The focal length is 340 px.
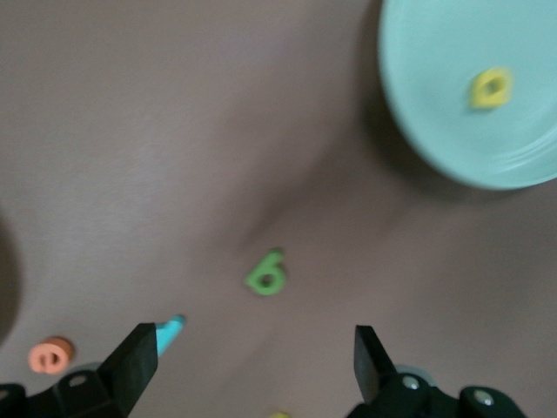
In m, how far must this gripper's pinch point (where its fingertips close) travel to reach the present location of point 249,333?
0.113

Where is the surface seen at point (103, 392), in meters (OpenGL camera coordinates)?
(-0.054, -0.056, -0.102)

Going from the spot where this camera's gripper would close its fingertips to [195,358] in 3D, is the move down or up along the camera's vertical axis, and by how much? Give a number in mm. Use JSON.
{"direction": "down", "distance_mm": 59}

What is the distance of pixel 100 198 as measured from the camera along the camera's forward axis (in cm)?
23.4

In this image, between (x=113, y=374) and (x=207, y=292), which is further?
(x=207, y=292)

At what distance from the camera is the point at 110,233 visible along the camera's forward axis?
9.46 inches

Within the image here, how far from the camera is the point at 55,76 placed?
0.215 meters

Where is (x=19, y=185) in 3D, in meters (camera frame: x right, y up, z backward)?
(-0.177, 0.017, -0.227)

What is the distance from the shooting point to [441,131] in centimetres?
23.9

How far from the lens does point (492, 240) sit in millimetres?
274

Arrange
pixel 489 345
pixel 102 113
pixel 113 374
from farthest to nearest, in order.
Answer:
pixel 489 345
pixel 102 113
pixel 113 374

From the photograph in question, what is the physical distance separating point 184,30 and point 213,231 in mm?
136

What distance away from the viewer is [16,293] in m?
0.242

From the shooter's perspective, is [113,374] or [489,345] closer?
[113,374]

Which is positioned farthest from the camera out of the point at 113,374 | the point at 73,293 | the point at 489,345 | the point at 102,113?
the point at 489,345

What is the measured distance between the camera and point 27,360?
0.832ft

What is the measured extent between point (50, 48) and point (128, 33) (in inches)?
1.95

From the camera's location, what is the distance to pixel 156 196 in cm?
23.8

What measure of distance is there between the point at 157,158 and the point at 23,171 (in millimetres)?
88

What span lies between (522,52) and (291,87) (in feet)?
0.548

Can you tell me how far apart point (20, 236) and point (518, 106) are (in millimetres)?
370

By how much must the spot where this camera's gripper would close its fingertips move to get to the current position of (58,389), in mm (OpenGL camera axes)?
(-56, 6, 63)

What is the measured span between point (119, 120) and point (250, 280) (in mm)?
144

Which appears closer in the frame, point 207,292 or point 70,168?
point 70,168

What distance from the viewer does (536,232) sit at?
27.7 cm

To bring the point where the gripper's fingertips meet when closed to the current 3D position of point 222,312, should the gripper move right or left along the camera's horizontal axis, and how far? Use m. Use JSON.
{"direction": "left", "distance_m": 0.035}

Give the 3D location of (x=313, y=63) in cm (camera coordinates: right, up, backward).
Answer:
(2.3, 10.1, -22.9)
